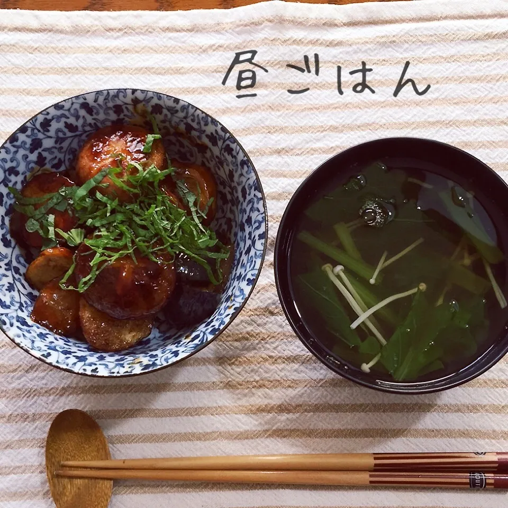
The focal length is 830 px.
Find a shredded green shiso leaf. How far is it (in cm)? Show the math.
Location: (126, 220)
Endpoints: (15, 207), (226, 247)
Size in pixels = sqrt((226 - 15)**2 + (247 - 207)**2) = 215 px
Physical size ~ 10.3 cm
Depth = focal length * physical size / size in pixels = 830 * 10.3 / 215 = 39.8 cm
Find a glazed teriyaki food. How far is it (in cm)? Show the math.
Location: (120, 241)
Endpoints: (85, 339), (155, 126)
Size in pixels = sqrt((155 - 85)**2 + (339 - 126)**2) = 224 px
Physical size ~ 10.8 cm
Depth = focal length * physical size / size in pixels = 830 * 10.8 / 224 = 40.0 cm
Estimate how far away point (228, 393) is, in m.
0.45
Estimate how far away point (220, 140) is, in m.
0.40
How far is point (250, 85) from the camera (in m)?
0.48
